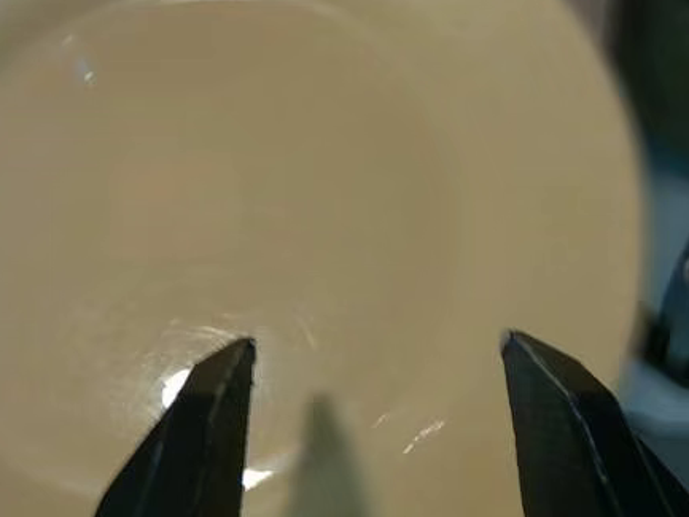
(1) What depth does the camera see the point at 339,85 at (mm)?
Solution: Around 172 millimeters
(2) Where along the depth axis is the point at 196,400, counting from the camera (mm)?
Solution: Around 80 millimeters
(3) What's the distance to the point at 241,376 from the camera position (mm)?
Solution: Around 94 millimeters
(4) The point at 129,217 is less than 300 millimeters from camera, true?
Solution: Yes
